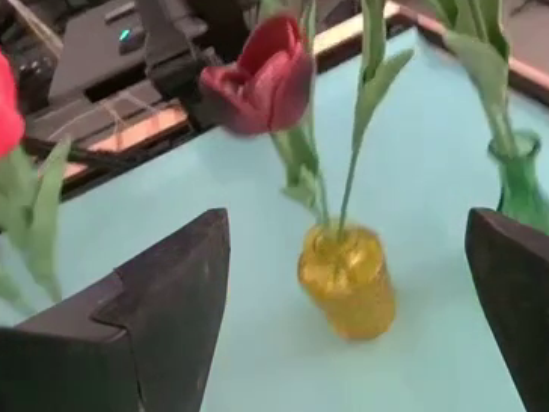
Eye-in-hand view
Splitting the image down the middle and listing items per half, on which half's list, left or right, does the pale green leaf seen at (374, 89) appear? right
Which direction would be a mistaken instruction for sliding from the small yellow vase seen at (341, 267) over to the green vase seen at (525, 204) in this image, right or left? left
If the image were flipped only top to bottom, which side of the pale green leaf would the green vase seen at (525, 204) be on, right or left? right
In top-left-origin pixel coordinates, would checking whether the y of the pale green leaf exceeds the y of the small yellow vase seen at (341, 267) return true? no
